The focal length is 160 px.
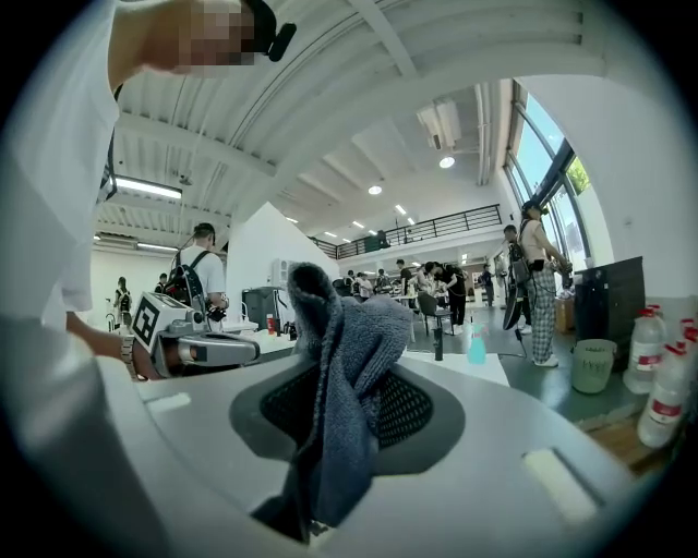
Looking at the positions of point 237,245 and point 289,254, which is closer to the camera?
point 237,245

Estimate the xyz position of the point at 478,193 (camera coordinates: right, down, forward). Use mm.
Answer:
(4844, -2986, 4894)

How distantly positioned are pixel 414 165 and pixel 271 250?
603.0cm

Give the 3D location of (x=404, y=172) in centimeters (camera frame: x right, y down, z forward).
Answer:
(230.1, -421.2, 611.3)

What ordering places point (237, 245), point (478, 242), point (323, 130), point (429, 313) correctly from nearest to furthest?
point (323, 130) → point (429, 313) → point (237, 245) → point (478, 242)

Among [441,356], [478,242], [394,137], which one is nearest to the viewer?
[441,356]

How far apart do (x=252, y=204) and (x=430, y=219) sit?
607.5 centimetres

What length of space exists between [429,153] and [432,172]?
103.9cm

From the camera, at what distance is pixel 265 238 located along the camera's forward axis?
3.808 metres

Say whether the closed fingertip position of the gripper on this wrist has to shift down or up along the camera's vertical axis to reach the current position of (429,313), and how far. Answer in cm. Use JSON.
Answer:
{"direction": "down", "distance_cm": 60.1}

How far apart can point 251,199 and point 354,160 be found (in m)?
4.774

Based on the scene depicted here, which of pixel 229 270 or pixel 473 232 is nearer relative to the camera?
pixel 229 270

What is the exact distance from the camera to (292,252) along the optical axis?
4653mm

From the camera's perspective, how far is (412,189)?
20.135 feet

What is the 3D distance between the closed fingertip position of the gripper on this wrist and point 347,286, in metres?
2.659

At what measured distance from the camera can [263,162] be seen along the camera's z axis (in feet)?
5.778

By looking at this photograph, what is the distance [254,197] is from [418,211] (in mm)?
6001

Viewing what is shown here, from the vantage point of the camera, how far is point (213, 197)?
229.4 cm

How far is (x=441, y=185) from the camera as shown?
554.5 centimetres

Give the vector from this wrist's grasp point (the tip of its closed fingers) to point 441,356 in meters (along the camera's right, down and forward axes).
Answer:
(0.488, 0.389, 0.635)

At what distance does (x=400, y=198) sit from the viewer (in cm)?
645.4

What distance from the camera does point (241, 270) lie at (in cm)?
298.4

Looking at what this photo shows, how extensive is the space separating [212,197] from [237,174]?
2.884 feet

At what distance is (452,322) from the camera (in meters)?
2.573

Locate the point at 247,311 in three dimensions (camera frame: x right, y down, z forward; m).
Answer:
(-1.846, 0.695, 2.653)

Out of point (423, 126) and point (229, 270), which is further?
point (423, 126)

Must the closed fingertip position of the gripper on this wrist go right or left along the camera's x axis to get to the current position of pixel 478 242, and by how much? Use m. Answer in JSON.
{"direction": "right", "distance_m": 4.618}
